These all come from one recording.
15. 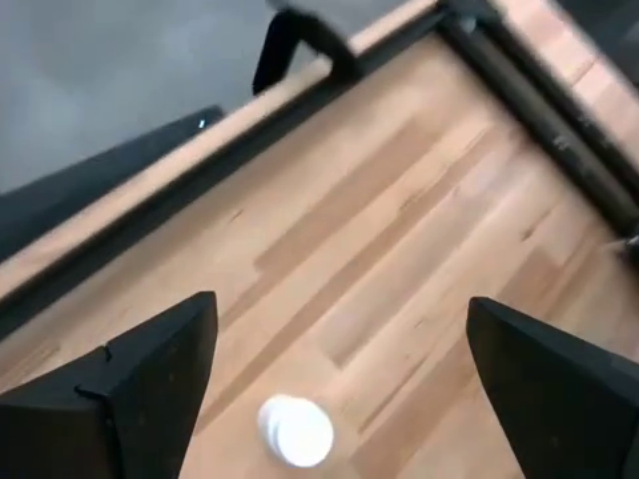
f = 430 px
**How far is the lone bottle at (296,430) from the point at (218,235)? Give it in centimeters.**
Between the lone bottle at (296,430) and the point at (218,235), the distance is 16.7 cm.

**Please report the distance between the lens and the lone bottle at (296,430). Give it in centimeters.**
The estimated depth of the lone bottle at (296,430) from the camera is 26.5 cm.

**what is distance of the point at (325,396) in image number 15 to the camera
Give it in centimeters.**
Seen from the camera, the point at (325,396) in image number 15 lies at a depth of 34.7 cm.

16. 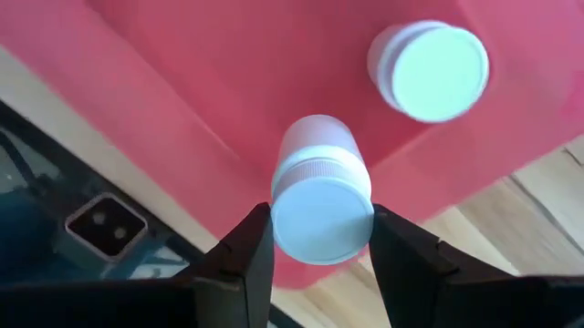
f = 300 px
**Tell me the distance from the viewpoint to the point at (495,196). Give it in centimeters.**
The distance from the camera to the point at (495,196) is 20.8 cm.

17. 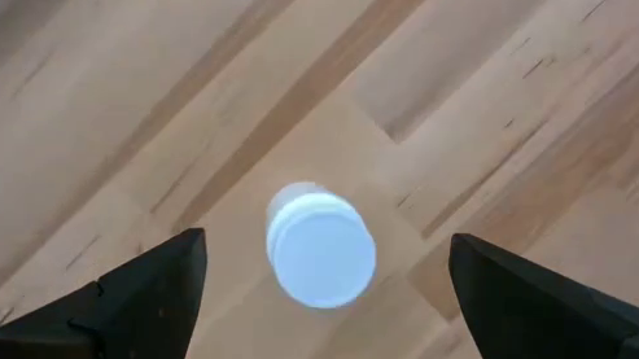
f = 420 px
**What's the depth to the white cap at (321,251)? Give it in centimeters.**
In camera coordinates, the white cap at (321,251) has a depth of 14.4 cm.

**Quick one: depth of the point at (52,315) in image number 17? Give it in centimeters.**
The point at (52,315) in image number 17 appears at a camera distance of 6.1 cm.

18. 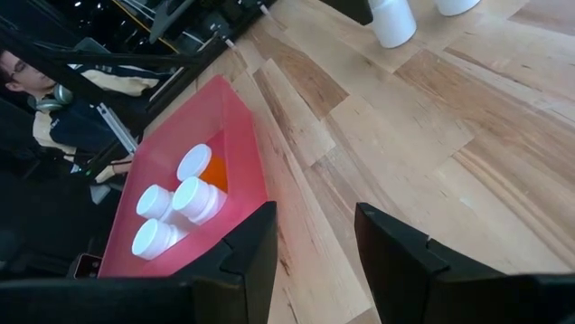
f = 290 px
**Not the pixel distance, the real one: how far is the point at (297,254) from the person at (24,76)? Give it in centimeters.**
The straight-line distance between the point at (297,254) and the person at (24,76) is 168.7 cm.

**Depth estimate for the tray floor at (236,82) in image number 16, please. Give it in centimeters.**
The distance between the lens and the tray floor at (236,82) in image number 16 is 19.8 cm.

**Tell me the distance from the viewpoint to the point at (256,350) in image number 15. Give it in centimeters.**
The depth of the point at (256,350) in image number 15 is 34.1 cm.

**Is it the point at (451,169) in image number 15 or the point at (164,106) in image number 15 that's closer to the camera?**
In the comparison between the point at (451,169) in image number 15 and the point at (164,106) in image number 15, the closer to the camera is the point at (451,169) in image number 15.

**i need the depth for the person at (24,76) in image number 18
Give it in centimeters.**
In camera coordinates, the person at (24,76) in image number 18 has a depth of 133.4 cm.

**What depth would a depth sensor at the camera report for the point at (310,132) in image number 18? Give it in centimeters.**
The distance between the camera and the point at (310,132) in image number 18 comes out to 33.0 cm.

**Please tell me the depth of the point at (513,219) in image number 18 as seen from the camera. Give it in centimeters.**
The point at (513,219) in image number 18 is at a depth of 16.9 cm.

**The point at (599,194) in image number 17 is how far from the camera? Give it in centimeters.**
The point at (599,194) in image number 17 is at a depth of 23.8 cm.

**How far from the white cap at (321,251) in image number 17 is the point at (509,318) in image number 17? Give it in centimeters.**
The actual distance between the point at (509,318) in image number 17 and the white cap at (321,251) in image number 17 is close to 7.0 cm.

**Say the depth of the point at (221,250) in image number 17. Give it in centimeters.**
The distance between the lens and the point at (221,250) in image number 17 is 21.1 cm.

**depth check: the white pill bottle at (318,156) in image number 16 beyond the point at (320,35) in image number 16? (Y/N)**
N

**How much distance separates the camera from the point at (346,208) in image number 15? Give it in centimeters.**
The distance from the camera to the point at (346,208) in image number 15 is 39.9 cm.

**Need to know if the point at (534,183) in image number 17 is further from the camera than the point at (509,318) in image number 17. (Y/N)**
Y

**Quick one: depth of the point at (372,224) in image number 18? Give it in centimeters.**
The camera depth at the point at (372,224) in image number 18 is 8.4 cm.

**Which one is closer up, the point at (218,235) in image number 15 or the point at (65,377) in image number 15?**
Looking at the point at (218,235) in image number 15 and the point at (65,377) in image number 15, the camera sits closer to the point at (65,377) in image number 15.

